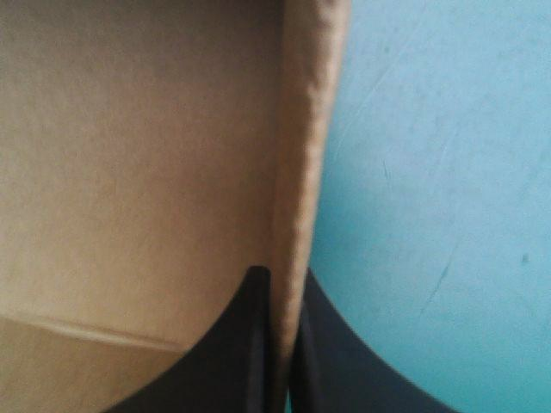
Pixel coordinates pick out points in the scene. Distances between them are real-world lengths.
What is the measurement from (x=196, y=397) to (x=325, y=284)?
0.487ft

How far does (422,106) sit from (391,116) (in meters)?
0.014

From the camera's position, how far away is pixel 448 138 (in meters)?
0.192

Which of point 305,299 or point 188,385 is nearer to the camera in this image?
point 188,385

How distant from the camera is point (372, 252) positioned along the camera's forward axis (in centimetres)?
20.1

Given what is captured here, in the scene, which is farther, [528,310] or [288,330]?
[528,310]

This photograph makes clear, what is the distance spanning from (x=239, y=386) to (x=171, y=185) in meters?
0.120

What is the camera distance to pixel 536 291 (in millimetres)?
198

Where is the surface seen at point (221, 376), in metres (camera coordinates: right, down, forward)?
(-0.008, 0.030, 0.069)

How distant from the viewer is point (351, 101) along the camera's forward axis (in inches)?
7.57

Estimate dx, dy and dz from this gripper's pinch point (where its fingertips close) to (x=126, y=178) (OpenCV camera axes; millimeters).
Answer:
(-62, -35, 53)

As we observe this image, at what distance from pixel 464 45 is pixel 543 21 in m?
0.034

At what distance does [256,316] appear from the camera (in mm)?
91

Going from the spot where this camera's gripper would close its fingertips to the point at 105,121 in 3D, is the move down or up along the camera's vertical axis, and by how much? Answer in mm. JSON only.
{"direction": "up", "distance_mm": 58}

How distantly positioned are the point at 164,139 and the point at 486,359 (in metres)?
0.180

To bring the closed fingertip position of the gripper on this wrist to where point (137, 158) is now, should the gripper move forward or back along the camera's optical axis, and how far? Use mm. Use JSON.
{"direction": "forward", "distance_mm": 51}

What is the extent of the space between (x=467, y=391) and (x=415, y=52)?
162 millimetres

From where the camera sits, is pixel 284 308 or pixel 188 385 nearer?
pixel 188 385

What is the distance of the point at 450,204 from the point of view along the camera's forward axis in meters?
0.196

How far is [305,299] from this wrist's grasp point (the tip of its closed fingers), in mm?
25

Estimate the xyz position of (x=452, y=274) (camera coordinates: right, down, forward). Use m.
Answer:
(0.083, 0.041, 0.200)

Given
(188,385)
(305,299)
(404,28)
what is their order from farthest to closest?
1. (404,28)
2. (305,299)
3. (188,385)

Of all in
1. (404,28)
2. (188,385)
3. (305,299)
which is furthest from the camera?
(404,28)

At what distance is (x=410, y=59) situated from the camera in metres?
0.188

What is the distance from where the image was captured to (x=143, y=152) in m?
0.173

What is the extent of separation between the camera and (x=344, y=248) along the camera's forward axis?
0.202 metres

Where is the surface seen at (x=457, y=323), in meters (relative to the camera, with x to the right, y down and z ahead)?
(0.086, 0.065, 0.203)
